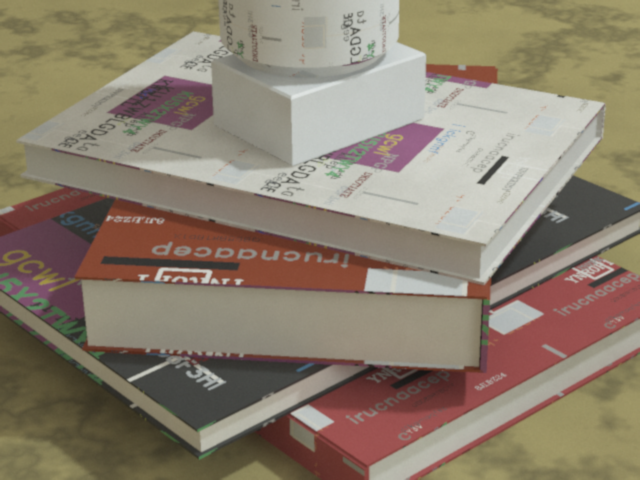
The camera is separated from the box at (318, 104) by 49.1 cm.
In camera coordinates, the book at (344, 198) has a depth of 47.3 cm.
The depth of pixel (136, 405) is 46.3 cm.
The depth at pixel (213, 410) is 44.3 cm.
Pixel (374, 309) sits 45.5 cm from the camera.
The Euclidean distance from the book at (344, 198) to pixel (136, 405) measures 9.3 cm.
Pixel (333, 478) lies at roughly 45.1 cm from the camera.
